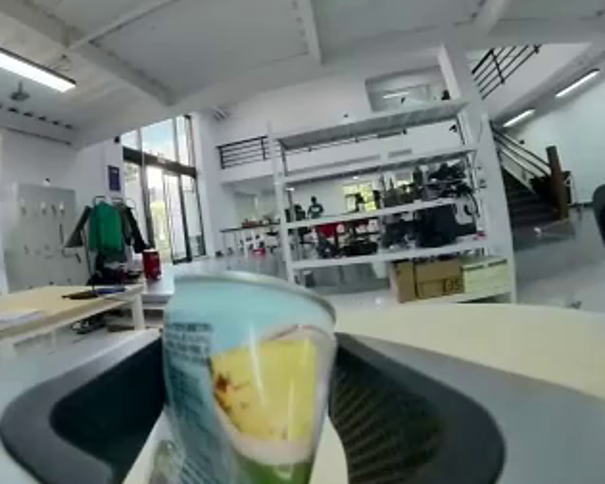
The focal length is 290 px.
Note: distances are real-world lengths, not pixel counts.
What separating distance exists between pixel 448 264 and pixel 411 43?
227.4 centimetres

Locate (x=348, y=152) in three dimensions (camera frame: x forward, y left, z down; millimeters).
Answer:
(7377, -1257, -2311)

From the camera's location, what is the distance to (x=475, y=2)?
214.3 cm

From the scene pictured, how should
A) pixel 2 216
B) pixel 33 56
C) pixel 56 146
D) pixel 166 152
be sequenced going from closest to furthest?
pixel 33 56
pixel 2 216
pixel 56 146
pixel 166 152

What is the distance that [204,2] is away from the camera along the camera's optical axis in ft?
5.566

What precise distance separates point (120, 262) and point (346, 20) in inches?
176.08

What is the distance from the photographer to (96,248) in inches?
145.33

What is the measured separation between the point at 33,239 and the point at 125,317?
4.766 feet

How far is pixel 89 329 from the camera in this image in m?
2.764

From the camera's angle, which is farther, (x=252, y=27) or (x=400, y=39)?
(x=400, y=39)

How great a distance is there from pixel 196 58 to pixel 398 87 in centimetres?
595.6

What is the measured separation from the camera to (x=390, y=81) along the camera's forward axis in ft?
22.075

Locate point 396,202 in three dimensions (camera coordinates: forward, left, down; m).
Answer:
(2.760, -0.912, -0.361)

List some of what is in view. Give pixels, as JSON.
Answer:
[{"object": "can", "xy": [237, 429]}]

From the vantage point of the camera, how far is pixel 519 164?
514.9 centimetres

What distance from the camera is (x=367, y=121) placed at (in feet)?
8.070

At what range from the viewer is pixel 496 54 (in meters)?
4.627

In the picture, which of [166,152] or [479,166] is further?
[166,152]
